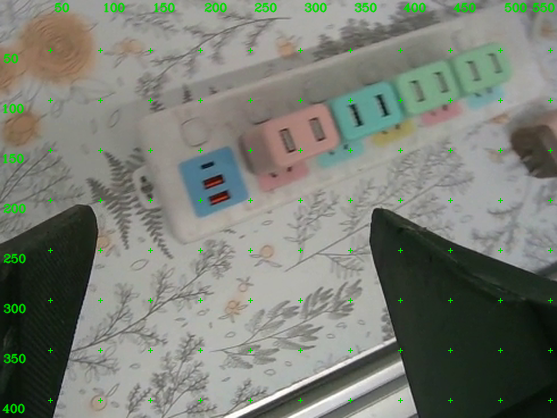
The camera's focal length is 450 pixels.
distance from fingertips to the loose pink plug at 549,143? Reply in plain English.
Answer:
The gap is 0.308 m.
